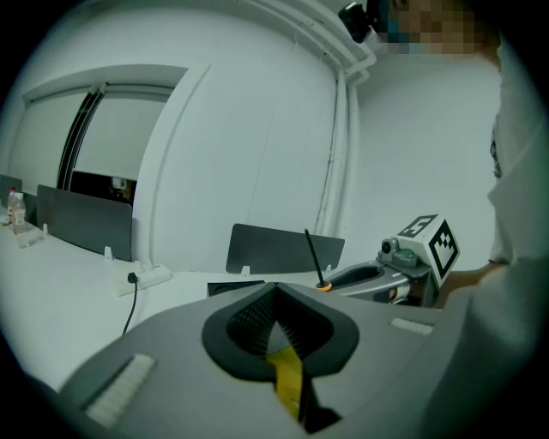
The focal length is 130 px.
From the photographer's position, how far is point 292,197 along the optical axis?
79.5cm

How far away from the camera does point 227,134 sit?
573 millimetres

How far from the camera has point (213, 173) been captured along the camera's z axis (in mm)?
573

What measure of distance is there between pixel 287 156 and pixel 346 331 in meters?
0.828

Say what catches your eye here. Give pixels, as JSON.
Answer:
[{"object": "screwdriver", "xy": [314, 260]}]

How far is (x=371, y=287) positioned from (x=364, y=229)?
0.967 m

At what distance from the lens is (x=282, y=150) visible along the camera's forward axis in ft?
2.373

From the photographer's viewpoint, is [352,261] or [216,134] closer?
[216,134]

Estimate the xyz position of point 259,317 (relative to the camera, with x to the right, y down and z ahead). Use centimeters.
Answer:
(-1.1, 7.0, 7.8)

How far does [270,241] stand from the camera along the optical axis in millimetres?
624

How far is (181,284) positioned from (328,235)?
0.892 metres

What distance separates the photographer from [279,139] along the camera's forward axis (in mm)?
704

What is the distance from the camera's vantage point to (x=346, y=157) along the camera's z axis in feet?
3.267

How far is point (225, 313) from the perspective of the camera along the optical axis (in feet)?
0.190

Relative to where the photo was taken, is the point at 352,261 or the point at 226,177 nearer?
the point at 226,177

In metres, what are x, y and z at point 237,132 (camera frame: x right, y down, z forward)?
(-0.199, -0.458, 0.593)

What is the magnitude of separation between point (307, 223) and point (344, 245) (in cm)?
40.4

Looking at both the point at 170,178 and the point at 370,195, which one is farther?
the point at 370,195
